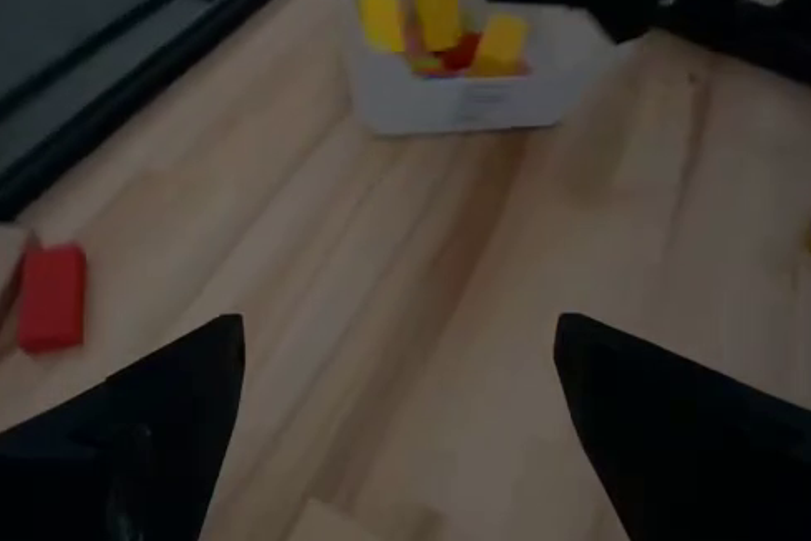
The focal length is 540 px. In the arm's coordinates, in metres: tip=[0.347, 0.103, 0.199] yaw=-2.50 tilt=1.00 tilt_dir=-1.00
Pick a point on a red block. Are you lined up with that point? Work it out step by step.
Red block: pixel (50, 297)
Where the gripper would land if lowered vertically: (333, 526)
Offset right in the picture ≈ -0.165 m
Offset up in the picture ≈ 0.110 m
Picture right, in the arm's axes = (cos(yaw), sin(yaw)) = (cos(-2.50), sin(-2.50)) = (-0.801, -0.598)
Picture up, in the arm's axes = (-sin(yaw), cos(yaw)) = (0.598, -0.801)
Move = offset right × picture right + offset up × picture up = -0.165 × (-0.801, -0.598) + 0.110 × (0.598, -0.801) = (0.198, 0.011) m
Goal = tip + move = (0.347, 0.103) + (0.198, 0.011) = (0.545, 0.114) m
Distance to move = √(0.198² + 0.011²) = 0.198 m
Lined up (within 0.02 m)? 0.198 ≥ 0.02, so no
